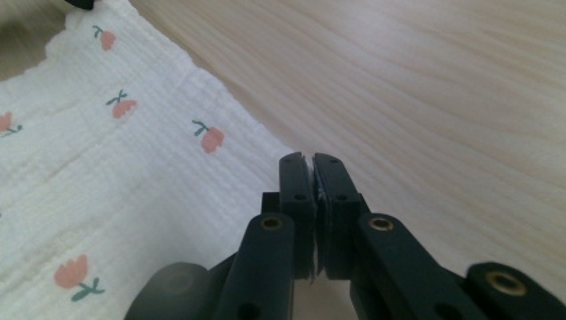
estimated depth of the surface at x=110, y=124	19.1 centimeters
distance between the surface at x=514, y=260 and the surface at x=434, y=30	14.3 centimeters
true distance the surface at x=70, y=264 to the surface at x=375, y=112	17.8 centimeters
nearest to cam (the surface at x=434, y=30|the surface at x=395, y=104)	the surface at x=395, y=104
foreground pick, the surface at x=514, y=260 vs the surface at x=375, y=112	the surface at x=514, y=260
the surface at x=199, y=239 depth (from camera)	14.0 centimeters
